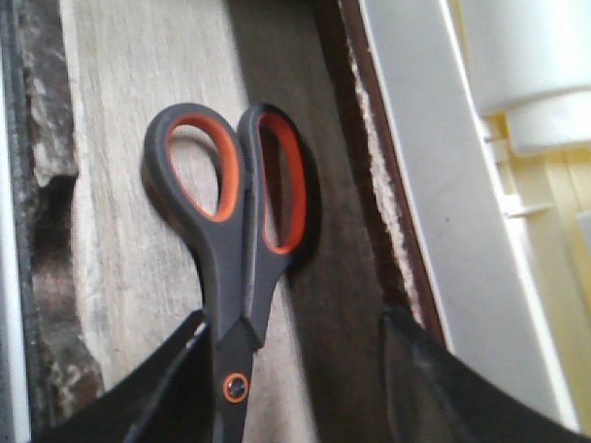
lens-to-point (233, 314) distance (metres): 0.181
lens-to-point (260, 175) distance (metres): 0.199
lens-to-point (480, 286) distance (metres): 0.131
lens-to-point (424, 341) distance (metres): 0.094
